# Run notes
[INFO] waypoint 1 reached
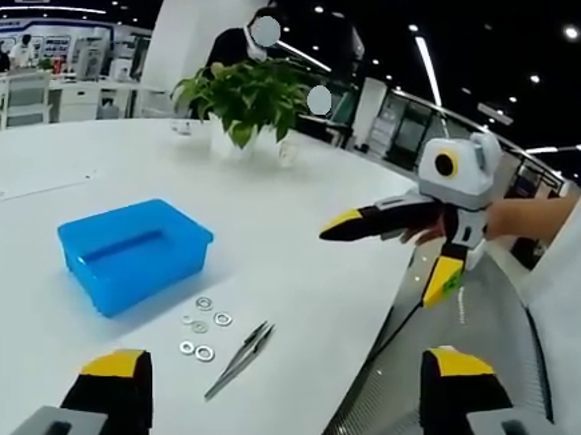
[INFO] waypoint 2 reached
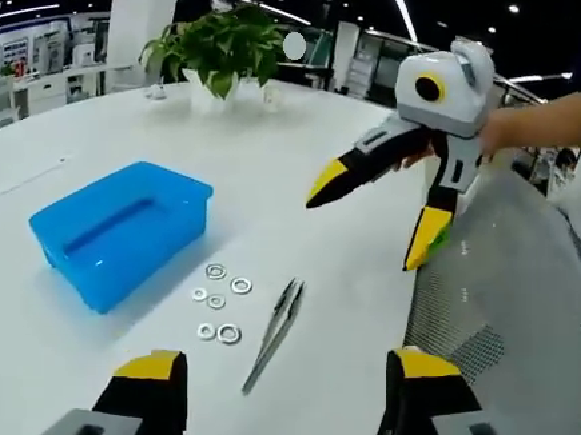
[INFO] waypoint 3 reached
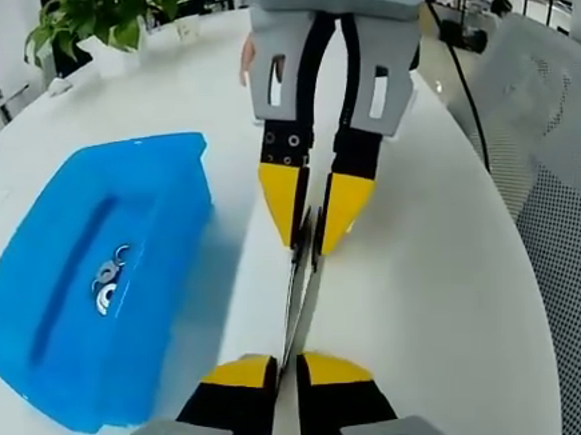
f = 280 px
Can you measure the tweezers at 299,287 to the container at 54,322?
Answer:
16.3 centimeters
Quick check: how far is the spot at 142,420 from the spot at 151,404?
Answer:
1.1 centimeters
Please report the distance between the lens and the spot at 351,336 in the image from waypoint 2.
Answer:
21.8 centimeters
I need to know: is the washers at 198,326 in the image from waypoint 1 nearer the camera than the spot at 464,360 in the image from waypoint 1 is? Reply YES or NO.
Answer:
NO
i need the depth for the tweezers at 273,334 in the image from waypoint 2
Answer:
20.8 centimeters
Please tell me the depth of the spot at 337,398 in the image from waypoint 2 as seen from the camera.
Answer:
16.8 centimeters
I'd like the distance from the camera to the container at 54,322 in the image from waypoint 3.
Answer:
12.6 centimeters
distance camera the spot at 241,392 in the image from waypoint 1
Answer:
21.4 centimeters
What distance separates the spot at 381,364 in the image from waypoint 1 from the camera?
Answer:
30.6 centimeters
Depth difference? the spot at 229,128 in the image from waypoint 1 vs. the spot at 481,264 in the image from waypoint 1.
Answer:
42.8 centimeters
